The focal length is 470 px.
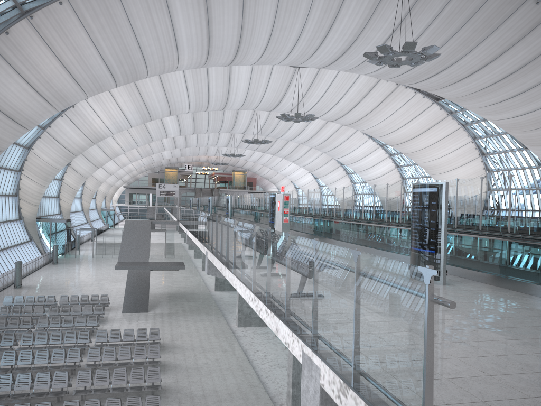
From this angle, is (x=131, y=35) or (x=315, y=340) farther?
(x=131, y=35)

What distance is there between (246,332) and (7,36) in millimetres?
18857

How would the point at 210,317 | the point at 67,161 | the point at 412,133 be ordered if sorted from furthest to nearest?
the point at 412,133
the point at 67,161
the point at 210,317

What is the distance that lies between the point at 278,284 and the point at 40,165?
4379 cm

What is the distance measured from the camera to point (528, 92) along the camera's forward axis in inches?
1346

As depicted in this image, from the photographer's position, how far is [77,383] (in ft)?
50.0

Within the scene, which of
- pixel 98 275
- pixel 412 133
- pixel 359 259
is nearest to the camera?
pixel 359 259

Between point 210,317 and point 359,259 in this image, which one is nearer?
point 359,259

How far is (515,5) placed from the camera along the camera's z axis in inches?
1104

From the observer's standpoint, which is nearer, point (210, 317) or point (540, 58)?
point (210, 317)

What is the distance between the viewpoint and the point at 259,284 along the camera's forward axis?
6.84 m

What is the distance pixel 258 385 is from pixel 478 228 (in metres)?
9.37

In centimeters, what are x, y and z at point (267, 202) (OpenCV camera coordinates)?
(-25, -2, 3391)

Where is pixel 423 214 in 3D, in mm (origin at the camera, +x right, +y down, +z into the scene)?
(2913, 226, 8891)

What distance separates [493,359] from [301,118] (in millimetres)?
39073

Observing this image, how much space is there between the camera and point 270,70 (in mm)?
44148

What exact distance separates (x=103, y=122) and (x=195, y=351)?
3097 centimetres

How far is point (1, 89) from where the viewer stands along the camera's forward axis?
25.2m

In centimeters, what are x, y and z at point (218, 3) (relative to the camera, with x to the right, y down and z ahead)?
(-289, -1107, 2602)

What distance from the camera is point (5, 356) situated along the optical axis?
16.6 m

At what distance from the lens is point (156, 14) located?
25.5 m

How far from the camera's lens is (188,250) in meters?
62.1

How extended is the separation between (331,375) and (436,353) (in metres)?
1.18
